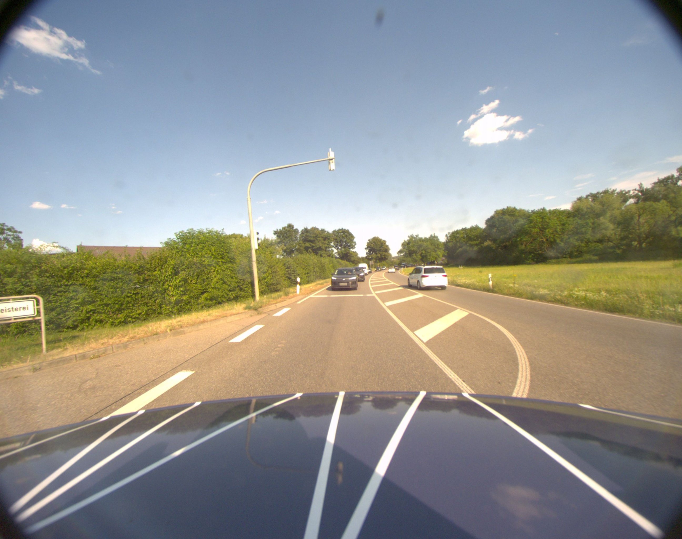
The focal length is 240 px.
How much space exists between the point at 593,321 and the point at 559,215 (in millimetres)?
67556

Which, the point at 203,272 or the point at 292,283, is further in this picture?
the point at 292,283

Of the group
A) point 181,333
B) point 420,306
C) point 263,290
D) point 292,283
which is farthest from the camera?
point 292,283

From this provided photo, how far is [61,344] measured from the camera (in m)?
6.27

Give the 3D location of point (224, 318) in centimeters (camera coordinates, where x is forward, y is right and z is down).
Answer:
(779, -385, 150)

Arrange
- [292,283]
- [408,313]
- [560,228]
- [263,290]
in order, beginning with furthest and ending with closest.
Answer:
[560,228] → [292,283] → [263,290] → [408,313]

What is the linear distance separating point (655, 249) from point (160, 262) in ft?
232

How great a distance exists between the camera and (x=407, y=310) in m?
9.39

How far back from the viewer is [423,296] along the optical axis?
44.5ft

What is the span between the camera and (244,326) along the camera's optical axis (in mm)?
7217

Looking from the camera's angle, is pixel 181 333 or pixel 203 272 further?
pixel 203 272

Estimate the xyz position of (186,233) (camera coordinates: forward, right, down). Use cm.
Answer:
(1066, -692, -170)

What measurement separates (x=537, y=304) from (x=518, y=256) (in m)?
67.6

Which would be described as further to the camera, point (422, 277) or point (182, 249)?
point (422, 277)

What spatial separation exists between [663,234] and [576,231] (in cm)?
2543

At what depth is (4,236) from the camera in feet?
128

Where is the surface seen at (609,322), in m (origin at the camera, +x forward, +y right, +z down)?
(6.93, 7.72, 1.44)

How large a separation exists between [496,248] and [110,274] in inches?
3641

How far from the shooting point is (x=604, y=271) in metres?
15.9

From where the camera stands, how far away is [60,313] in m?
7.26

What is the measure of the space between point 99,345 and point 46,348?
1785mm

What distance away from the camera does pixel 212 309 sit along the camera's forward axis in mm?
10362

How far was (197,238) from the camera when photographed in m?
10.8
